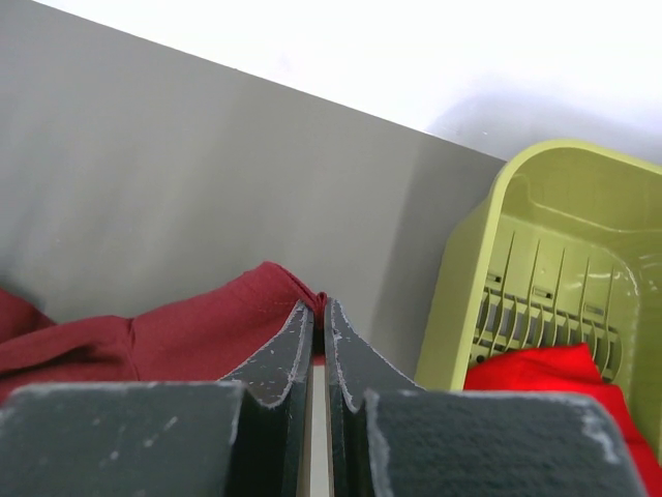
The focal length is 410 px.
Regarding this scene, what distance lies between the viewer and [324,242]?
0.466 meters

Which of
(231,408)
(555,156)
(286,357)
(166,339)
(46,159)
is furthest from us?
(46,159)

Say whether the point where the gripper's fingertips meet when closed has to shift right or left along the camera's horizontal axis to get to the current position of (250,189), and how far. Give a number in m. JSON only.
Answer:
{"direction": "left", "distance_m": 0.089}

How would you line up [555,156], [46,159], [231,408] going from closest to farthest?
[231,408], [555,156], [46,159]

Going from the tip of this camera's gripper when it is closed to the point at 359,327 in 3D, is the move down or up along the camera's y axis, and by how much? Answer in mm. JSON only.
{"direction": "down", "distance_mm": 64}

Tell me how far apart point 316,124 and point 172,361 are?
1.029ft

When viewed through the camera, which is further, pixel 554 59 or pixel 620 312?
pixel 620 312

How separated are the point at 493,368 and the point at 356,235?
0.206 metres

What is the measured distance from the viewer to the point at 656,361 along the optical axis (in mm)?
440

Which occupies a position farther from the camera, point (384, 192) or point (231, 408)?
point (384, 192)

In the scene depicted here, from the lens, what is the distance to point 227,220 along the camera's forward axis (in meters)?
0.459

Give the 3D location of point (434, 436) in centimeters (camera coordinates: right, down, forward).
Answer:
(0.8, 1.5, 3.2)

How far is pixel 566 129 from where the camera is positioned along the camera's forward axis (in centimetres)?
43.7

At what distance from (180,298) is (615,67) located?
1.538 feet

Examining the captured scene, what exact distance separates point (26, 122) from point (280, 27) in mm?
310

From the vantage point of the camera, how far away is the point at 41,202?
1.441ft

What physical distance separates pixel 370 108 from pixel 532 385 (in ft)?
1.184

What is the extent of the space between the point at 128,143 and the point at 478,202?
423 millimetres

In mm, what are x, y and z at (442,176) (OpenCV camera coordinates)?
(138, -93, 502)

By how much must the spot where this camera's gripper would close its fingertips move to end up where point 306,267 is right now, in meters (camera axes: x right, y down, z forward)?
(-0.023, -0.003, 0.308)

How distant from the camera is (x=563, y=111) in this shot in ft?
1.359

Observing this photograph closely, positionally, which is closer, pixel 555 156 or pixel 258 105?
pixel 555 156

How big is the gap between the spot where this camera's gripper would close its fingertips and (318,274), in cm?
30.8

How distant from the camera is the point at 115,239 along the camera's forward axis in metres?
0.440

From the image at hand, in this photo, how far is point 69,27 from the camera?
48.8cm

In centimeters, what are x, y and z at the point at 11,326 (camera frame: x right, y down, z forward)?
(-31.8, 7.4, 39.9)

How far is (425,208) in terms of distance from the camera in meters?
0.490
